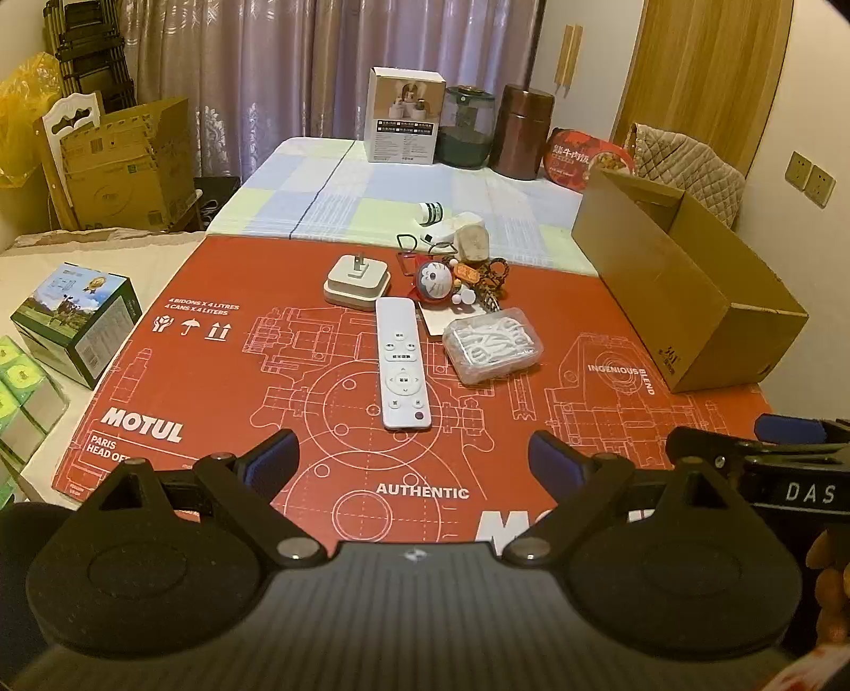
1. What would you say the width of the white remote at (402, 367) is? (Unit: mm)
39 millimetres
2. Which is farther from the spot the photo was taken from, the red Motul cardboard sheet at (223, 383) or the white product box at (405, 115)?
The white product box
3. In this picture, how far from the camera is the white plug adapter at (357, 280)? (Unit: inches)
16.0 inches
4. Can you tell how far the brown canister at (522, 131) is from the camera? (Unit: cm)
70.2 centimetres
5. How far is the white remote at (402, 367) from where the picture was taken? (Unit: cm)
35.1 centimetres
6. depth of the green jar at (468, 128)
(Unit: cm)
71.8 centimetres
